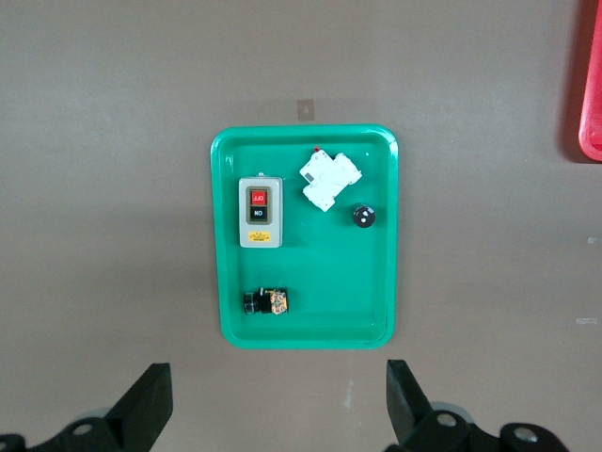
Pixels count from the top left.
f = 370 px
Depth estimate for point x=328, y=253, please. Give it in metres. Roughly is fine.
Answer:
Approximately 0.56 metres
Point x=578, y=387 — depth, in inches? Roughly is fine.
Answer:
Approximately 23 inches
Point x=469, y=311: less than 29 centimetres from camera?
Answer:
No
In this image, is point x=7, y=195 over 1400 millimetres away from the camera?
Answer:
No
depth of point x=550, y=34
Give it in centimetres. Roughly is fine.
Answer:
Approximately 49 centimetres
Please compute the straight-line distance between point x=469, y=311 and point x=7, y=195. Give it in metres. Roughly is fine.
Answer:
Approximately 0.74 metres
